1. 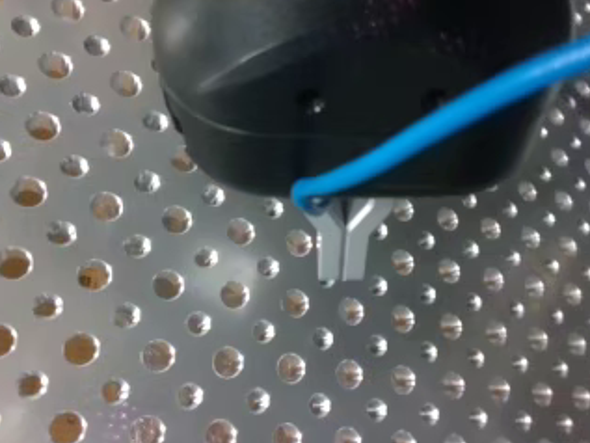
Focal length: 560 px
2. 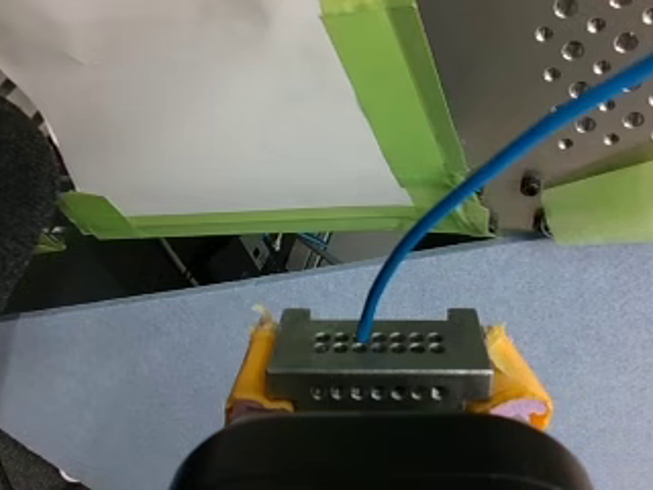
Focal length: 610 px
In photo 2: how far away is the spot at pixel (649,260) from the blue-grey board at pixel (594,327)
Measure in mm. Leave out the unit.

65

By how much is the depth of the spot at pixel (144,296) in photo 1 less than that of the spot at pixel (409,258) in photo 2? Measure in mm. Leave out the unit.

219

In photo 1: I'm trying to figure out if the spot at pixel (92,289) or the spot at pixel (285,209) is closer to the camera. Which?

spot at pixel (92,289)

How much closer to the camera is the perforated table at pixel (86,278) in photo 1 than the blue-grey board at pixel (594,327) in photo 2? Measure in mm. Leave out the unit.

230

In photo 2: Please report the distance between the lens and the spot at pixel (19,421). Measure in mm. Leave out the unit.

594

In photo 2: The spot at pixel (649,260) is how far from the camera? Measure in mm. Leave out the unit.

340

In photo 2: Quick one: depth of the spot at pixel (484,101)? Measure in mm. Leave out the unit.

283

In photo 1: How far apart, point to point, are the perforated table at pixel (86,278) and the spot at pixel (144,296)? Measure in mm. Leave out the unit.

16

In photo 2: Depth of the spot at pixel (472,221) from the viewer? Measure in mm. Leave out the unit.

353

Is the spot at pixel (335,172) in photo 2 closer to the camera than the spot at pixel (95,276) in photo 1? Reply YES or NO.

NO

